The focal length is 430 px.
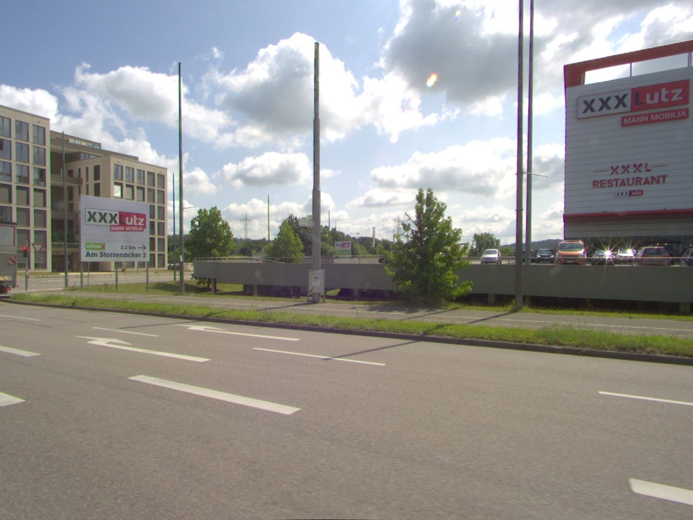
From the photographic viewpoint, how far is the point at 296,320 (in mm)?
11784

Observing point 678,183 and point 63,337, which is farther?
point 678,183

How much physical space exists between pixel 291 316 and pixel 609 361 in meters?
7.89

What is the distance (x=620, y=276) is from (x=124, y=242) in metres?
29.3

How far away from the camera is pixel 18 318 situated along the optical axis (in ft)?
42.7

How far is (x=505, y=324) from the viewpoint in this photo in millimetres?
10996

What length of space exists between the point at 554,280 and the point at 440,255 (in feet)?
16.7

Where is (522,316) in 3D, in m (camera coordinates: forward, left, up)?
(12.51, -5.04, -1.57)

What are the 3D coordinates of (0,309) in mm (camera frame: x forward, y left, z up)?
(16161, 13772, -1882)

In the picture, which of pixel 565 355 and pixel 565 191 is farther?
pixel 565 191

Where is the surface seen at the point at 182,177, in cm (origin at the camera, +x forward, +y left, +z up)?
(2137, 836, 404)

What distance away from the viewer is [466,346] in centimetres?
901

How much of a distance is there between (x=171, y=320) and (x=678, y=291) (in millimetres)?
17884

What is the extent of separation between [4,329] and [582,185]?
69.8 meters

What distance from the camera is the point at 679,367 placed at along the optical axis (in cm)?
722

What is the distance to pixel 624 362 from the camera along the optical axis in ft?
24.8

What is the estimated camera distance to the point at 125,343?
8.74 metres

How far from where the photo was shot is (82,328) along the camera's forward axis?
36.1ft

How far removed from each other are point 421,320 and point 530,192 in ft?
33.2

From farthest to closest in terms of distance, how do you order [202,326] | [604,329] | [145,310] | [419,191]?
[419,191] > [145,310] > [202,326] > [604,329]

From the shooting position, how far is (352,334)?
34.2ft

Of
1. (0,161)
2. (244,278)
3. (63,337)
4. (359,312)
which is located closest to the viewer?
(63,337)

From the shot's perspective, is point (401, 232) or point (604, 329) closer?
point (604, 329)
